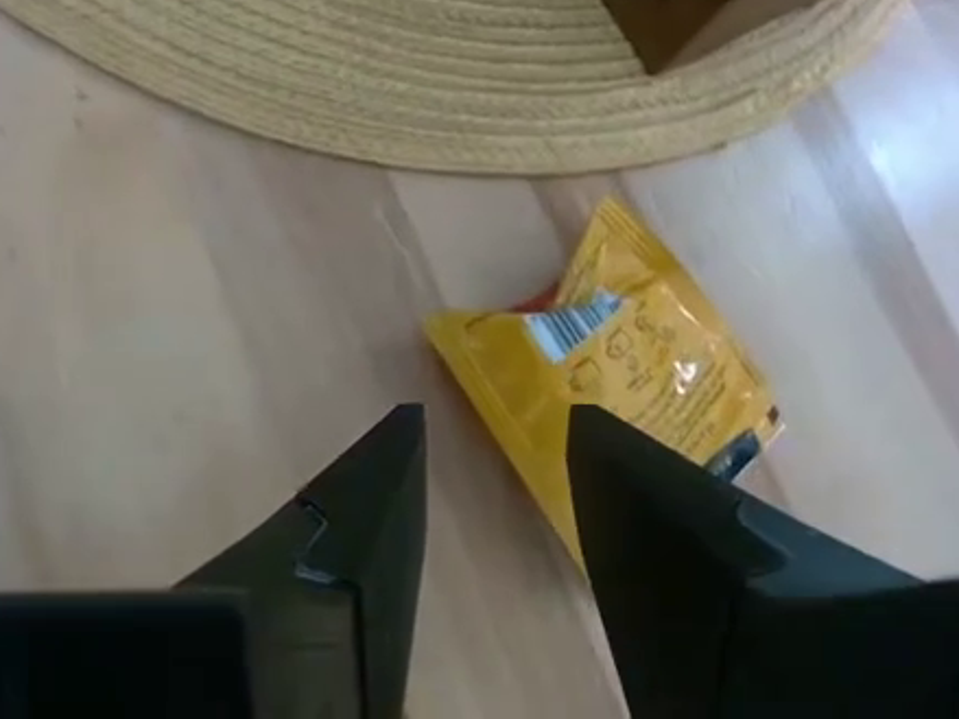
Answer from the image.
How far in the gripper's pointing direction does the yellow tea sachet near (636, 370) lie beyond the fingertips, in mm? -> about 40 mm
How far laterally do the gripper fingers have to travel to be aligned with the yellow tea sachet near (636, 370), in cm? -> 2.9 cm right
